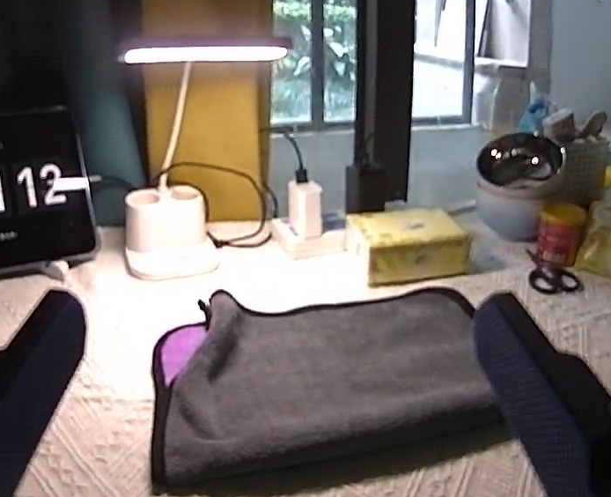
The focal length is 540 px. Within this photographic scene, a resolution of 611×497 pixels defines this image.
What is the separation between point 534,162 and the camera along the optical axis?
0.663m

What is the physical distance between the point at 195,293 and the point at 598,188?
0.565 metres

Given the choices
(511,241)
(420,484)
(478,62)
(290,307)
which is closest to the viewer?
(420,484)

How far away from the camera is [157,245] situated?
0.608 metres

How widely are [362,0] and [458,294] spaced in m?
0.484

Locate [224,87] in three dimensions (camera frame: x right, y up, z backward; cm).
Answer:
(-9.0, 17.9, -58.2)

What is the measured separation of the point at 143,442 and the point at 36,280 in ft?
0.930

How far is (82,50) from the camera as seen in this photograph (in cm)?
54.3

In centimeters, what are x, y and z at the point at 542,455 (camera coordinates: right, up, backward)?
(4.4, -4.0, -8.8)

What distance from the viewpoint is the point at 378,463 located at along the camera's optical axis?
1.142ft

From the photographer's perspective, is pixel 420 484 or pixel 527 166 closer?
pixel 420 484

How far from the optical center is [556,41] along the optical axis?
7.433 ft

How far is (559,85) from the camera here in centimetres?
236.1

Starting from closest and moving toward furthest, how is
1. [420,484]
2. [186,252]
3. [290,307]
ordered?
[420,484], [290,307], [186,252]

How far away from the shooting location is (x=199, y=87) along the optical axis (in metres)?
0.577

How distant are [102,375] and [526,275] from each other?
0.457 metres

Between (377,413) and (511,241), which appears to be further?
(511,241)

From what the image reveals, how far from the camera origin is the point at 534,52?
2.272 m

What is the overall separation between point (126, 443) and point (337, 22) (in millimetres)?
2412

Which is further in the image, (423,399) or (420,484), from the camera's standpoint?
(423,399)

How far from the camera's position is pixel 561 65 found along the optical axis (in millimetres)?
2320

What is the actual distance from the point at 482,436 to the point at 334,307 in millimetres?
204

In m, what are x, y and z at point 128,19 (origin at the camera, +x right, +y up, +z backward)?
(-0.197, 0.248, -0.534)
